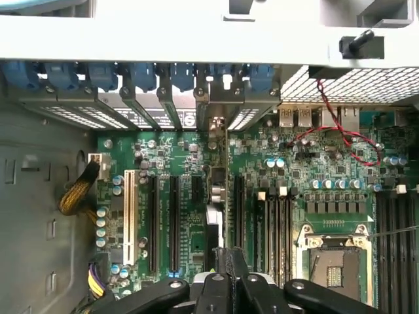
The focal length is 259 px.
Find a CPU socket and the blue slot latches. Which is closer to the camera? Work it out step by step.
CPU socket: at (334, 261), depth ≈ 25.1 cm
Blue slot latches: at (177, 75), depth ≈ 12.8 cm
Comparison: 12.8 < 25.1
Closer to the camera: blue slot latches
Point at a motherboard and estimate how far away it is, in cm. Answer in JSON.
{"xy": [327, 163], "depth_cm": 25.7}
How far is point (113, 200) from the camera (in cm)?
24.2
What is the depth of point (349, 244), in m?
0.253
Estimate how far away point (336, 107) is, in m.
0.229
